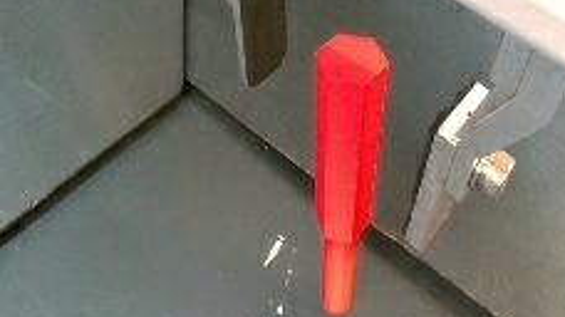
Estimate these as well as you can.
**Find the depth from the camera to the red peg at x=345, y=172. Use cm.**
Estimated at 13.1 cm.

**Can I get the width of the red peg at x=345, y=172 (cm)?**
I'd estimate 2.2 cm.

